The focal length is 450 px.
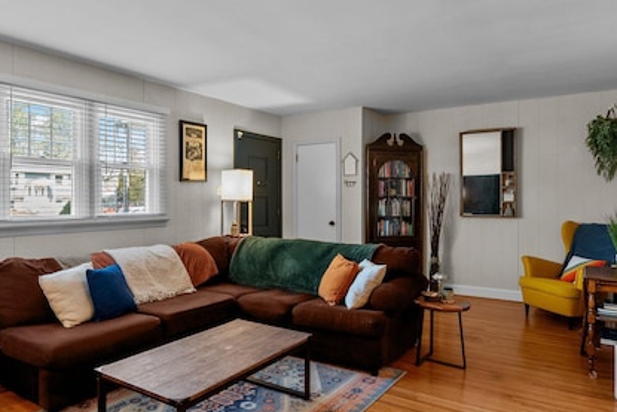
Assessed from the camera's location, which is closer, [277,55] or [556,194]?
[277,55]

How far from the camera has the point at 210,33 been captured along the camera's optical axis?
10.5 feet

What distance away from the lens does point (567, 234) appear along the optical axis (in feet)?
16.7

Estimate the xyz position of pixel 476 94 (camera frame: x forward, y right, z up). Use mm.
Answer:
(5250, 1881, 1251)

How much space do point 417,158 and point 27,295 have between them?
15.7 feet

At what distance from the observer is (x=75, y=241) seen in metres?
3.75

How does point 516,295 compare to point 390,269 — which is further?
point 516,295

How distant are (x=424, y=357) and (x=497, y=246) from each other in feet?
8.80

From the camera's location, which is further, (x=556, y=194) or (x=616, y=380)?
(x=556, y=194)

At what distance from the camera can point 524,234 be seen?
18.3ft

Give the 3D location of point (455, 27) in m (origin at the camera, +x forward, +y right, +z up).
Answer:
(3.22, 1.01, 1.23)

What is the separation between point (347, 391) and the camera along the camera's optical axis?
291 cm

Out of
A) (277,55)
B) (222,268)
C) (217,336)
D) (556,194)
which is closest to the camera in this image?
(217,336)

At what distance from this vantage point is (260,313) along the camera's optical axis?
3649mm

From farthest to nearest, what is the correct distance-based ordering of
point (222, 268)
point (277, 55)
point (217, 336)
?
point (222, 268) > point (277, 55) > point (217, 336)

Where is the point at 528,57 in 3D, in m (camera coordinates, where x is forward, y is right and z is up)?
(3.94, 1.83, 1.24)

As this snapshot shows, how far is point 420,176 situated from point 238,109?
2.56m

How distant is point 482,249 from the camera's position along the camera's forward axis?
5.84 m

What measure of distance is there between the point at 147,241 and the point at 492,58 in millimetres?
3568

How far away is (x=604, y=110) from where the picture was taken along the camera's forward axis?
5175 mm

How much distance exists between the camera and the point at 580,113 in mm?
5284

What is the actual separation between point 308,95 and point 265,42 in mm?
1789

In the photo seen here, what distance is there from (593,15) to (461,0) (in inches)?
38.8
